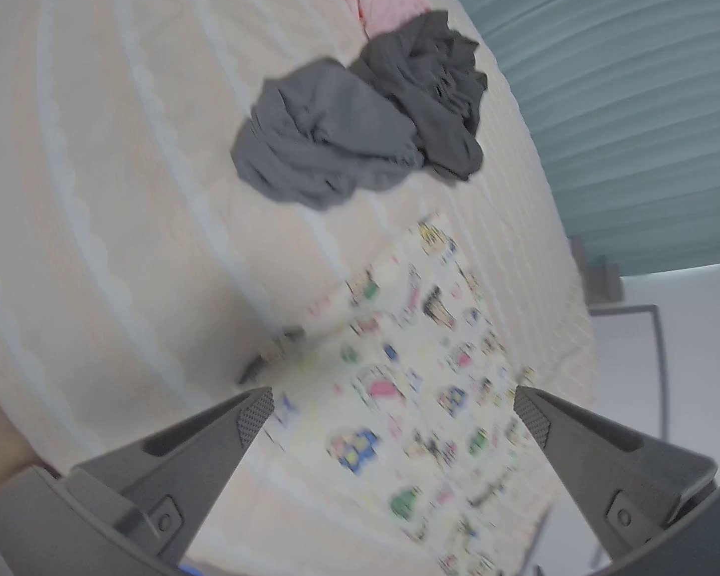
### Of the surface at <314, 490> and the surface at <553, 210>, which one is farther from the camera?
The surface at <553, 210>.

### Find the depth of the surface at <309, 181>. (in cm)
Approx. 19.4 cm.

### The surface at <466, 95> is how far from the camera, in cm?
Approx. 30.7 cm.

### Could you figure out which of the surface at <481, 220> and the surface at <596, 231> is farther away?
The surface at <596, 231>.

